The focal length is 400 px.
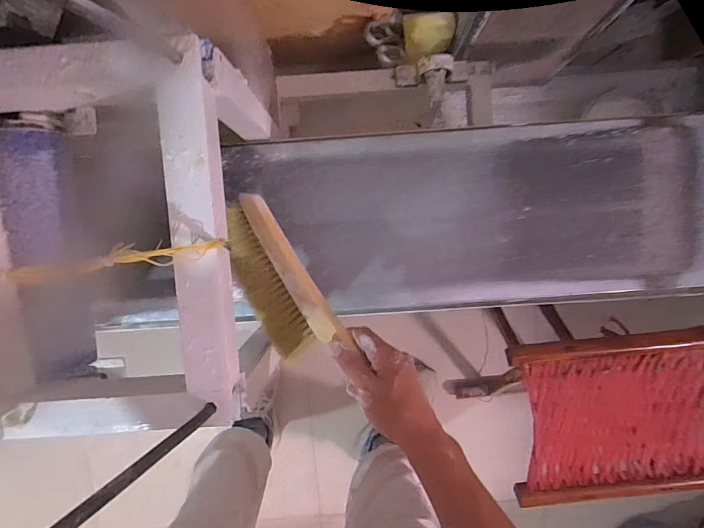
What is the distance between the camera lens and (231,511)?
732 mm

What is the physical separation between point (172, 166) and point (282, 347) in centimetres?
26.3

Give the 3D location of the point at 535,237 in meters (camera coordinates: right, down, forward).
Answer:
(0.290, -0.041, 0.636)

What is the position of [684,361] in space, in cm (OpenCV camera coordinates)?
(50.2, 14.8, 60.9)

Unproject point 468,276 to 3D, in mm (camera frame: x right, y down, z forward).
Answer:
(184, 19, 638)

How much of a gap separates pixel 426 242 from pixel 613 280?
296 millimetres

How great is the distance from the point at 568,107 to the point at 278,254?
2.968ft

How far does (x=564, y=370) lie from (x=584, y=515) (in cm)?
91.7

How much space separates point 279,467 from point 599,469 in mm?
766

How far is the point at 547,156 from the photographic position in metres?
0.62

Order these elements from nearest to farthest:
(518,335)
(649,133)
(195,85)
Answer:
(195,85) → (649,133) → (518,335)

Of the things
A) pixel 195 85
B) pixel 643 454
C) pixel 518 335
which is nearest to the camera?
pixel 195 85

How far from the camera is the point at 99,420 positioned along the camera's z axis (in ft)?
1.19

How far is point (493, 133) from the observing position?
627mm

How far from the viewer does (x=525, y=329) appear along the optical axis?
38.92 inches

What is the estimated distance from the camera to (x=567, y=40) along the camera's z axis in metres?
0.76

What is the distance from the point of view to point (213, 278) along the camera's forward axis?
34.9 centimetres

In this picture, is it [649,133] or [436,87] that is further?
[436,87]

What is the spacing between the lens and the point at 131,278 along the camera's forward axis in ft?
2.11

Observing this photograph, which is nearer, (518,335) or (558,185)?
(558,185)

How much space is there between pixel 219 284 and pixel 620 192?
2.021ft

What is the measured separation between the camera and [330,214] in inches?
25.13

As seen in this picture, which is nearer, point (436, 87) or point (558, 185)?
point (558, 185)
